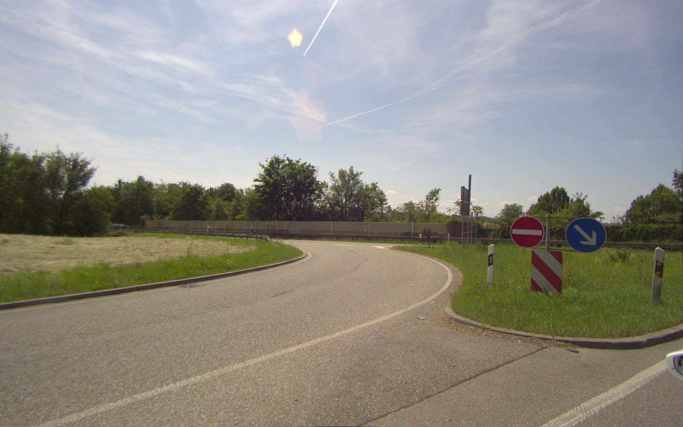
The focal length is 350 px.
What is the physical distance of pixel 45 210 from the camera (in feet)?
98.5

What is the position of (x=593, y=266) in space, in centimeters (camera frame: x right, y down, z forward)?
(794, 155, 1113)

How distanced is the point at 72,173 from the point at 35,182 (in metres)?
2.74

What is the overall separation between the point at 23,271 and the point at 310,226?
1406 inches

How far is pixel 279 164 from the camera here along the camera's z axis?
49.8 metres

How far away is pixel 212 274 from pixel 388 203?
42.2 metres

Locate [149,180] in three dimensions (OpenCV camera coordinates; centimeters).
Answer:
(-3800, -667, 6847)

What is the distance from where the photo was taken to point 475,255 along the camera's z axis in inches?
584

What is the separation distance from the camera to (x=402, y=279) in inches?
372

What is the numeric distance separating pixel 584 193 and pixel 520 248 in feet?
118

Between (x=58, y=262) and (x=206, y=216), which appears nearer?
(x=58, y=262)

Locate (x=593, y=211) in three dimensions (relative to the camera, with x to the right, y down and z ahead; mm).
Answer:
(27284, -523, 38300)

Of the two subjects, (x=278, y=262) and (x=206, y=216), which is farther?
(x=206, y=216)

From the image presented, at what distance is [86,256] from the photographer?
12.1m

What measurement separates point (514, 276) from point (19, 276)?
11.4m

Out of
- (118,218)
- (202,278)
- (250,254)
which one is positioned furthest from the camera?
(118,218)

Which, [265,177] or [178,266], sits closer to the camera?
[178,266]

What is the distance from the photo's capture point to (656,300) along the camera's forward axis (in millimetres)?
6006

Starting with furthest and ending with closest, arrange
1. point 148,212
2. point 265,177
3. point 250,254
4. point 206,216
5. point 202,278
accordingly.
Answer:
point 148,212
point 206,216
point 265,177
point 250,254
point 202,278

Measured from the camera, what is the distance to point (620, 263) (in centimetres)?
1186

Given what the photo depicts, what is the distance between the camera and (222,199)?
7422 centimetres

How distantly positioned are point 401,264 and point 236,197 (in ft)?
203

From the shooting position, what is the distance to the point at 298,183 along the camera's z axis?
155ft
